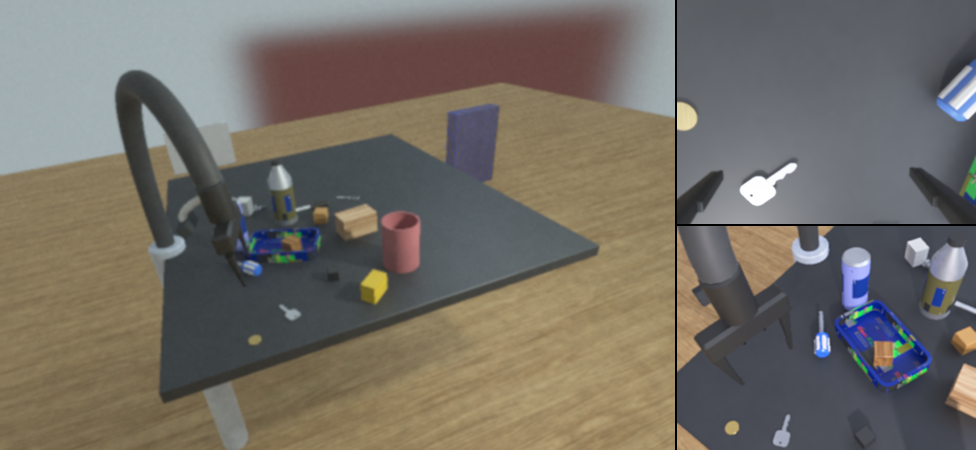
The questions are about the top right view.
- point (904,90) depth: 21.9 cm
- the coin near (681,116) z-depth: 20.5 cm
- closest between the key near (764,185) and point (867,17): Point (867,17)
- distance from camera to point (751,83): 20.4 cm
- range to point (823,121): 22.2 cm
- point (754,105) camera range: 21.0 cm
